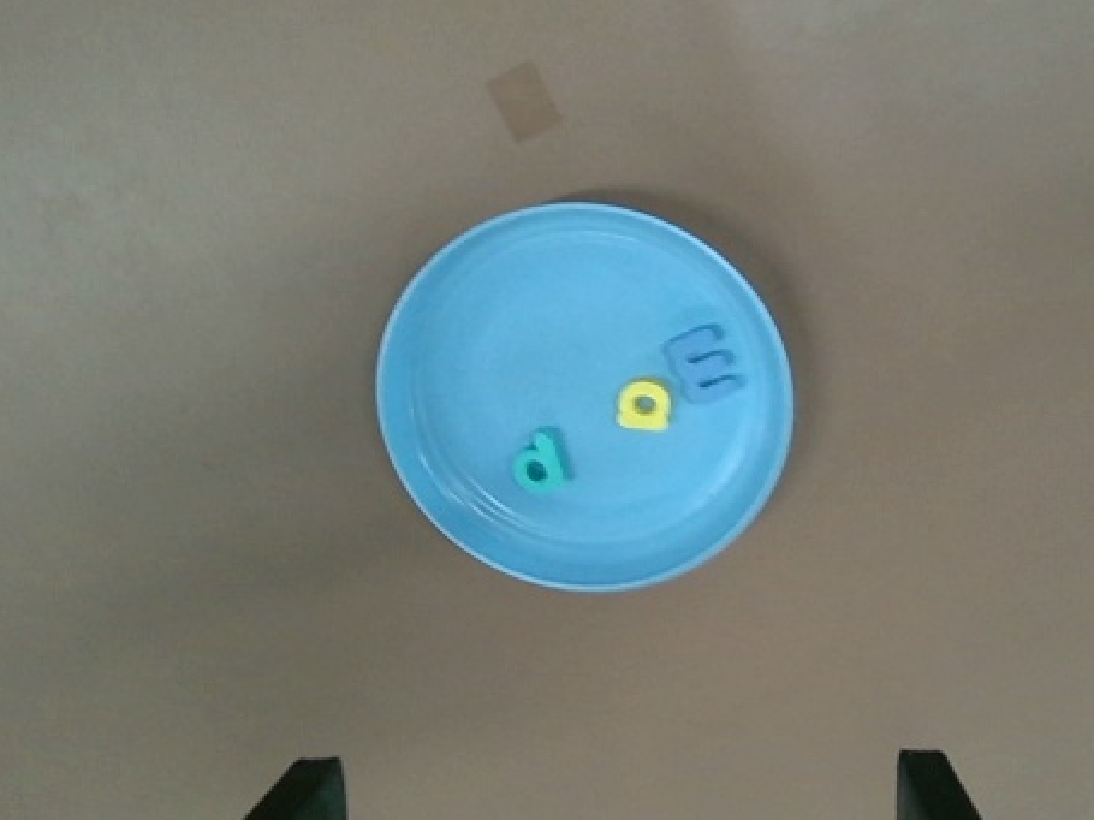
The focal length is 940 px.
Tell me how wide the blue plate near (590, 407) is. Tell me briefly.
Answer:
To fit around the blue plate near (590, 407), the fingers should spread 7.7 inches.
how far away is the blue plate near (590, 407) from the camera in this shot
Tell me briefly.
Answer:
From where the picture was taken, the blue plate near (590, 407) is about 18.4 inches away.
